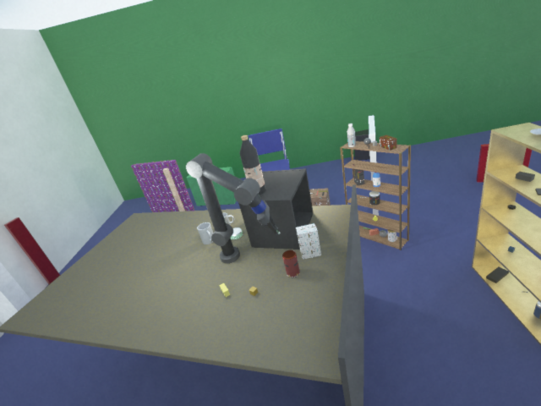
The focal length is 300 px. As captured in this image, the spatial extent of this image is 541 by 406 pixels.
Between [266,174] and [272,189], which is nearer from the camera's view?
[272,189]

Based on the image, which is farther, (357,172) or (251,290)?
(357,172)

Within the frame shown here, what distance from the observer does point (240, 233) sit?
5.969 ft

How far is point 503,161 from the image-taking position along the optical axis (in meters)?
1.858

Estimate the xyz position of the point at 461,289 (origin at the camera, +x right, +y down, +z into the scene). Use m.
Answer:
(1.354, 0.616, 2.128)

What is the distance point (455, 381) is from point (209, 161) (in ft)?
5.757

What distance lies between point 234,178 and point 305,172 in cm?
55.9

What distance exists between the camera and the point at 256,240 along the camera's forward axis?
1678mm

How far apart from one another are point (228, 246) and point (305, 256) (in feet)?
1.359

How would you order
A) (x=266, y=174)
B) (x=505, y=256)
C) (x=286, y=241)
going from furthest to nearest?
(x=505, y=256)
(x=266, y=174)
(x=286, y=241)

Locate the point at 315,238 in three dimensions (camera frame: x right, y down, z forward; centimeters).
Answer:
(22.4, 17.8, 148.3)

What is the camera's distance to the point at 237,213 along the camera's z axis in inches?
82.84

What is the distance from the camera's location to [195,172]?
1386 mm

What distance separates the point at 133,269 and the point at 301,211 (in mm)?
1068

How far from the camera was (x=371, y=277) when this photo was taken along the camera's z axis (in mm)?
2404

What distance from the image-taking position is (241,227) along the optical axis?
192.6cm

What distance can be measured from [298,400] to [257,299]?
31.60 inches

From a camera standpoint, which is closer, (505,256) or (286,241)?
(286,241)

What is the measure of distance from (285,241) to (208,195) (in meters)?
0.479

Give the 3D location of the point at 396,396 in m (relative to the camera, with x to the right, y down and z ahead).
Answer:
(0.686, 1.049, 1.626)

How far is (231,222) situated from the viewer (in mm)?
1969

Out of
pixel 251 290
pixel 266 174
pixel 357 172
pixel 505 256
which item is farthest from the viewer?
pixel 357 172

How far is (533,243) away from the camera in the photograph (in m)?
1.649
